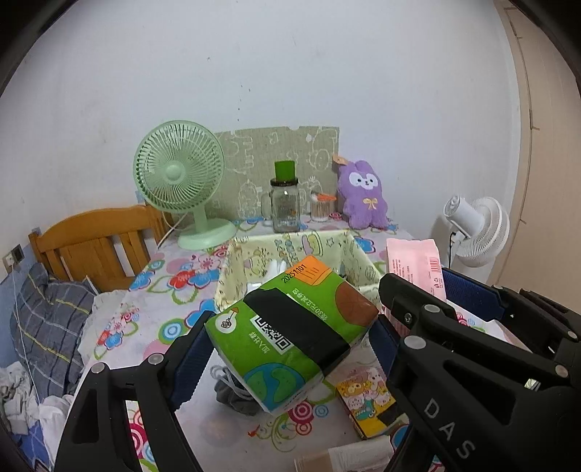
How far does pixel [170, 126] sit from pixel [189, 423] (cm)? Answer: Approximately 50.9 centimeters.
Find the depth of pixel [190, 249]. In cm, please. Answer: Approximately 54.1 centimeters.
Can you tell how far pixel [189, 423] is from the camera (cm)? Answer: Approximately 18.1 centimeters.
